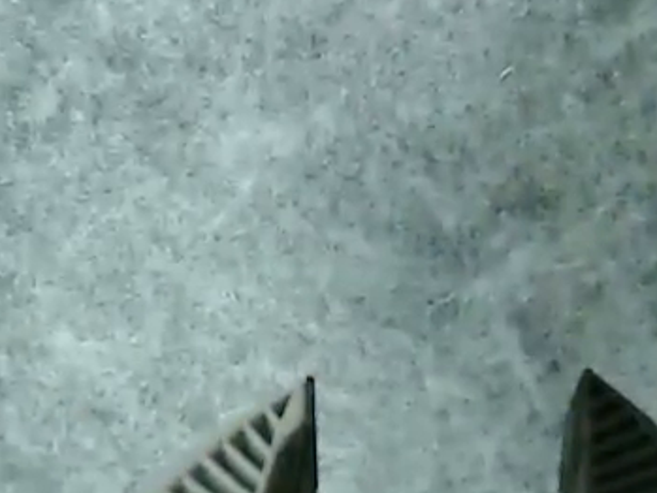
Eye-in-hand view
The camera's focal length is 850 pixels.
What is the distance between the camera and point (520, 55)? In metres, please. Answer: Estimated at 0.165 metres.
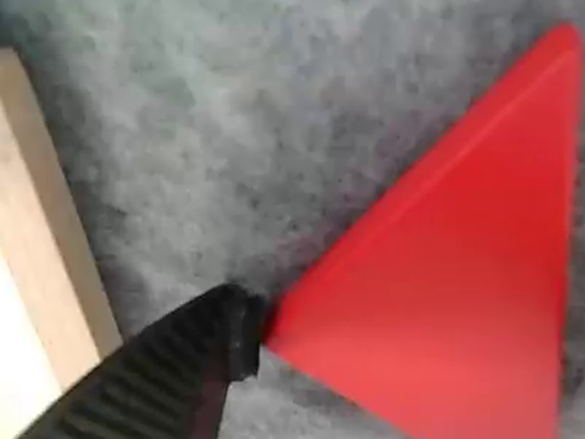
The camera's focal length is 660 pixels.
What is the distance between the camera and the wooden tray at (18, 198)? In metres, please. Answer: Estimated at 0.099 metres.
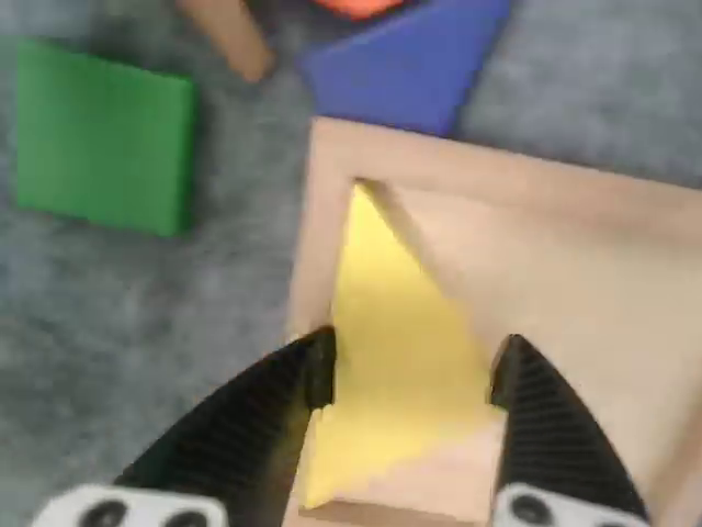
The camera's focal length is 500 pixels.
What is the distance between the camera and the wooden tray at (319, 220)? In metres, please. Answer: Estimated at 0.125 metres.
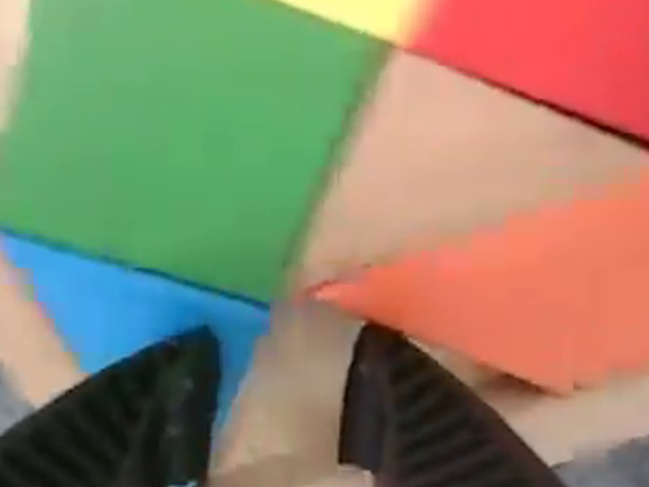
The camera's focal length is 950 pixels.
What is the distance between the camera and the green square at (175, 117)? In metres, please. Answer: Estimated at 0.108 metres.
